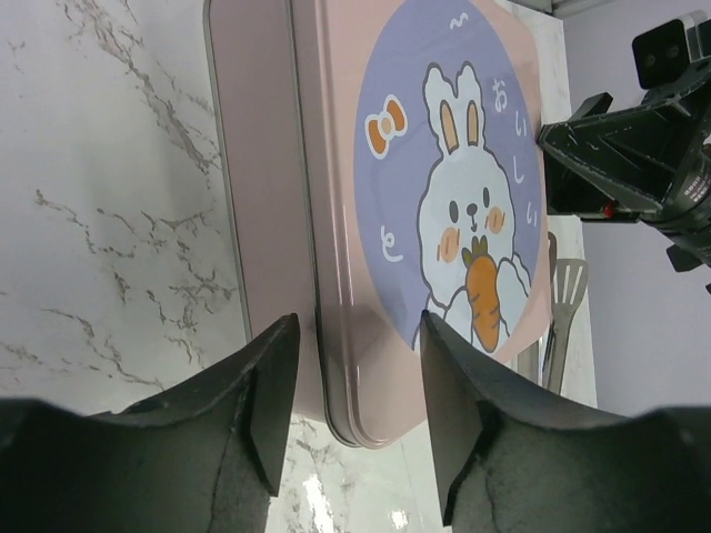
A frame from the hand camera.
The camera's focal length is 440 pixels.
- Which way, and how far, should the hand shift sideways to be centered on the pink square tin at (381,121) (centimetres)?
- 0.8cm right
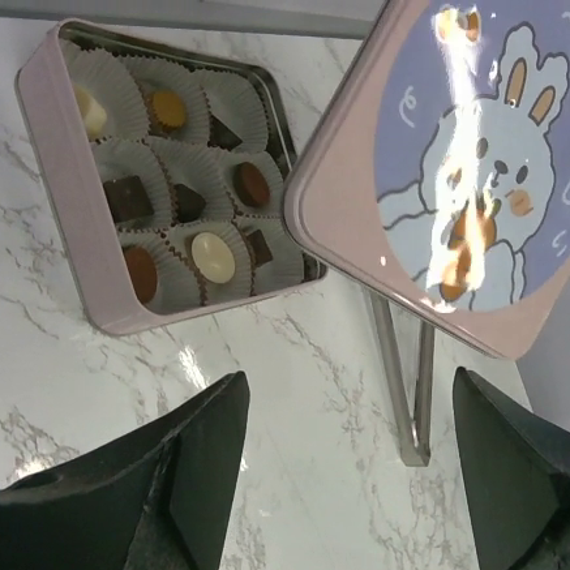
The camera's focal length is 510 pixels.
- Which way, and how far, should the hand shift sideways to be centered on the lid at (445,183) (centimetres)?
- 4.4cm right
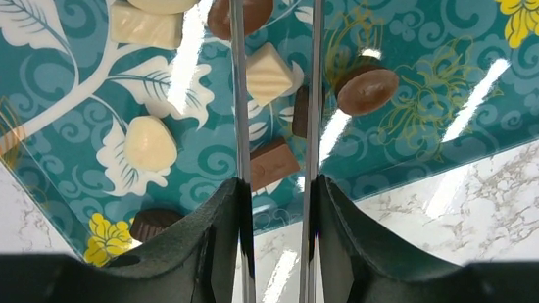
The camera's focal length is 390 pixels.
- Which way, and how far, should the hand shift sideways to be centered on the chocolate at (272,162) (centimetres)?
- 0.4cm left
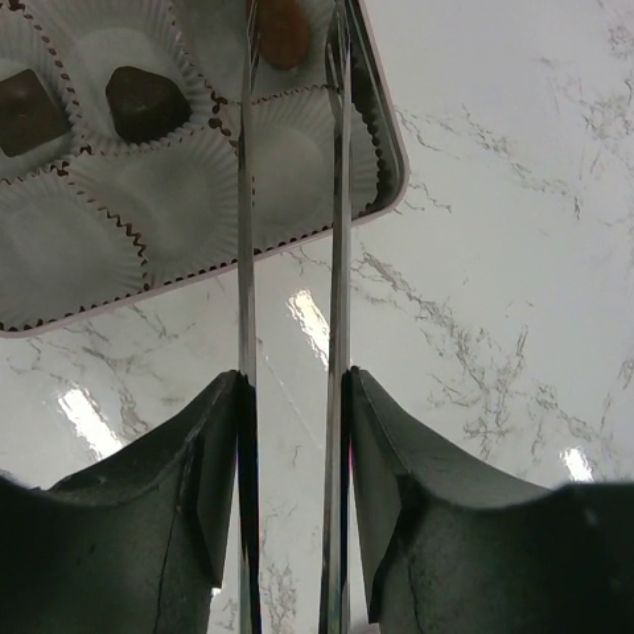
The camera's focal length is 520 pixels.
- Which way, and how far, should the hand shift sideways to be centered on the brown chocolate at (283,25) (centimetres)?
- 0.5cm left
